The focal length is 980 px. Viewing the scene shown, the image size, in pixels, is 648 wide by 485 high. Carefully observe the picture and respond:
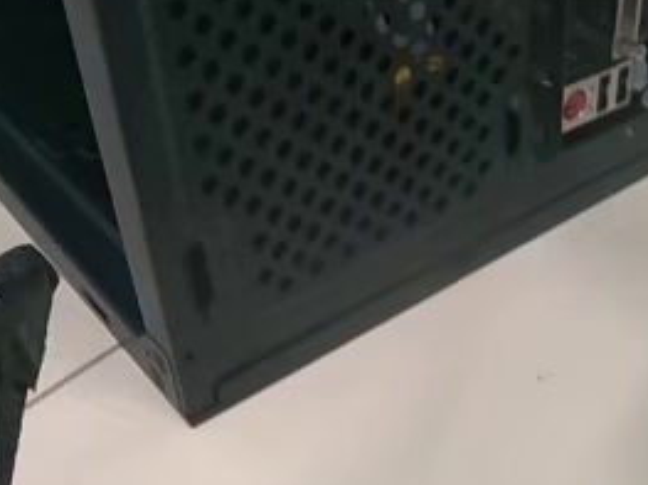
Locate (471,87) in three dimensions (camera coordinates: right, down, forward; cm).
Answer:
(4.0, -4.2, 26.1)

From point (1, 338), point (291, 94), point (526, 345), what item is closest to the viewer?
point (1, 338)

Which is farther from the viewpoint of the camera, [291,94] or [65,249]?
[65,249]

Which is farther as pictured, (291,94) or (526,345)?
(526,345)

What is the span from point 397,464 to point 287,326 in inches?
1.82

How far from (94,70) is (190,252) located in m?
0.050

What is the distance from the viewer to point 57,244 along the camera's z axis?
298 millimetres

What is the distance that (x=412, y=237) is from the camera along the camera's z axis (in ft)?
0.893

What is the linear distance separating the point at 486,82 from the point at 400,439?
97 millimetres

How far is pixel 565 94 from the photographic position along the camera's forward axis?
0.930 ft

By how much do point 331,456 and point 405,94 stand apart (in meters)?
0.093

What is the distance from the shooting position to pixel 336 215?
0.252 m

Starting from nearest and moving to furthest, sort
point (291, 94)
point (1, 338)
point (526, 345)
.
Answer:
point (1, 338)
point (291, 94)
point (526, 345)

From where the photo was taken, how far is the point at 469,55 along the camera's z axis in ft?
0.838

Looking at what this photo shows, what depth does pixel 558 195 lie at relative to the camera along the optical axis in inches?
11.90

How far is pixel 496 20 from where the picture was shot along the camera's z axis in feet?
0.836

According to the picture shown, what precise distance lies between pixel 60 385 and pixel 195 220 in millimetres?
75

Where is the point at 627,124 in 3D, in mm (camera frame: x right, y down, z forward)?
(95, -37, 307)

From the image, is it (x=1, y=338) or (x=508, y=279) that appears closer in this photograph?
(x=1, y=338)

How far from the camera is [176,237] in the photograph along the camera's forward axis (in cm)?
22.5

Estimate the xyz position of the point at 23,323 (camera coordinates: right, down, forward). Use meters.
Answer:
(-0.030, 0.008, 0.096)

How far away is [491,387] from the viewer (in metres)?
0.257

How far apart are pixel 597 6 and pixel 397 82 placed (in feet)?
0.236
